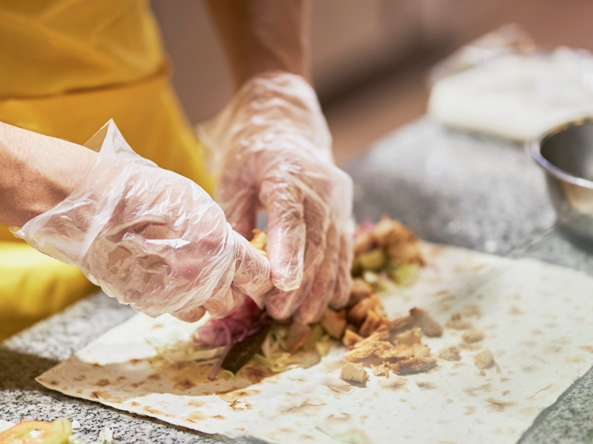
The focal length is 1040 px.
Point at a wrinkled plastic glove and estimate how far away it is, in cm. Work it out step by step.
Pixel: (149, 238)
Edges: (68, 196), (262, 294)
Size in the image = sqrt((262 - 68)**2 + (294 - 196)**2) = 217 px
True size ~ 15.5 cm
Distance = focal length * true size / size in the image = 1040 * 15.5 / 217 = 74.3 cm
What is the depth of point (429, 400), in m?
0.72
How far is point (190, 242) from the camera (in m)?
0.74
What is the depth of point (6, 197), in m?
0.73
